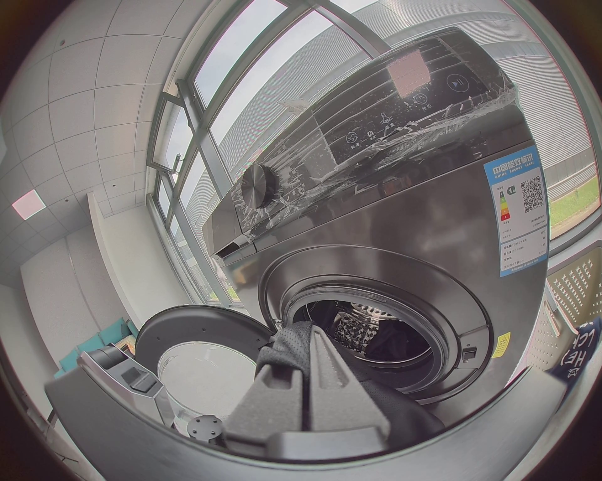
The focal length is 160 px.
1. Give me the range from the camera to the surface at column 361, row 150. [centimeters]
12.5 centimeters
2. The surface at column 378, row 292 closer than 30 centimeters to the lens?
Yes
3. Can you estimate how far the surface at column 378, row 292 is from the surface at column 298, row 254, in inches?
4.7 inches
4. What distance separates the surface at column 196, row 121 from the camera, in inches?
49.6 inches
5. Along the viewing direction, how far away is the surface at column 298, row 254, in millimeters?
233 millimeters
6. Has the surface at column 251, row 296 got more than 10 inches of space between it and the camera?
Yes
